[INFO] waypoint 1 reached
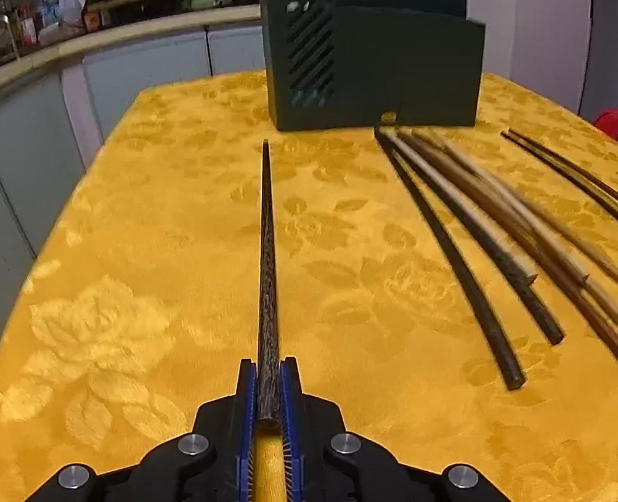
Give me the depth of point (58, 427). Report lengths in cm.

11

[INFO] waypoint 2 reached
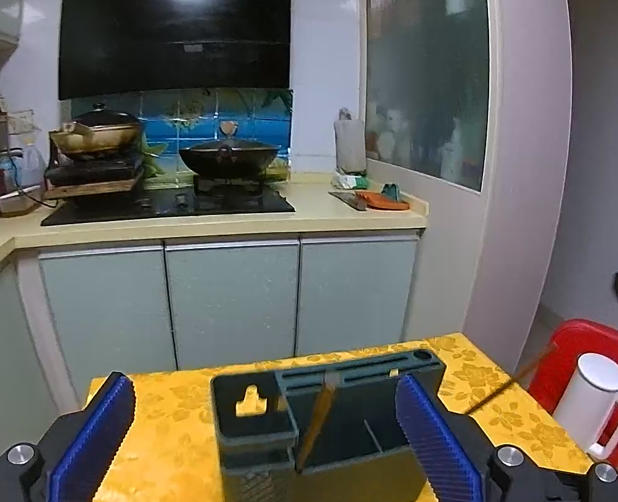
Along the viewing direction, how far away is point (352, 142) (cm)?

146

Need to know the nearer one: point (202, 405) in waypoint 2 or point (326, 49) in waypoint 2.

point (202, 405) in waypoint 2

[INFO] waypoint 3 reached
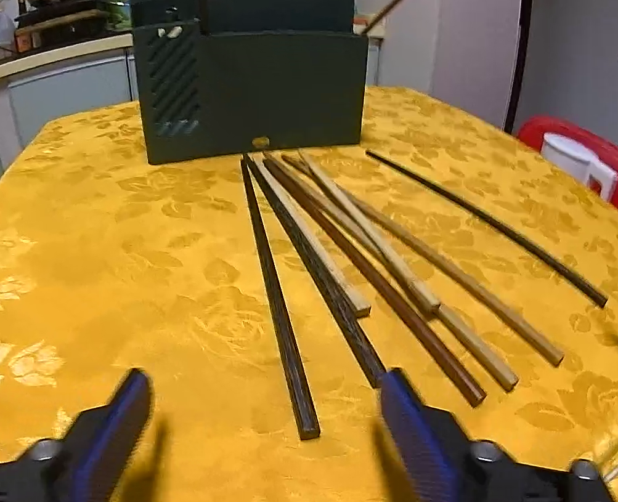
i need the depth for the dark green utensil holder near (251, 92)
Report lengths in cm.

31

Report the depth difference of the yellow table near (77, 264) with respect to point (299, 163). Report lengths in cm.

-12

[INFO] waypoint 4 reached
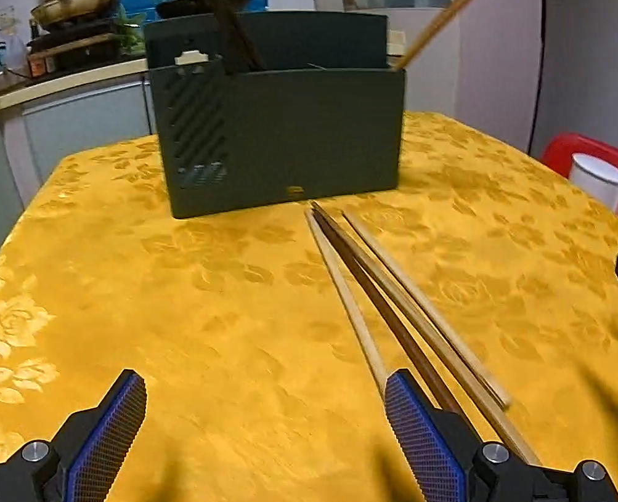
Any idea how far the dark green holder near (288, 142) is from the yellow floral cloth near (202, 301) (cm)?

15

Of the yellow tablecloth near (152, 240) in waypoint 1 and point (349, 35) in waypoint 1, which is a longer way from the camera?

point (349, 35) in waypoint 1

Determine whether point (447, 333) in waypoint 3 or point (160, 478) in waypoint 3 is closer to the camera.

point (160, 478) in waypoint 3

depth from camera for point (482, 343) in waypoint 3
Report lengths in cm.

16

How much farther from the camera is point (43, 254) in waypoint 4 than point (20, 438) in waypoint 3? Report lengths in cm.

15

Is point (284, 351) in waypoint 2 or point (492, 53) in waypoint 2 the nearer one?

point (492, 53) in waypoint 2

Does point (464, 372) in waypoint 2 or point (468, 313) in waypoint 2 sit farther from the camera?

point (468, 313) in waypoint 2

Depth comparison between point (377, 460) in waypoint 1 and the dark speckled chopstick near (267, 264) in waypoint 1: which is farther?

dark speckled chopstick near (267, 264) in waypoint 1

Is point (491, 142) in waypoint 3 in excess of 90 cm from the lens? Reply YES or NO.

NO.

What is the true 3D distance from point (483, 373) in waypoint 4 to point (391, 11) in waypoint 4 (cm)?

121

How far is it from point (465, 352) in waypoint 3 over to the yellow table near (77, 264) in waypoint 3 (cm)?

22

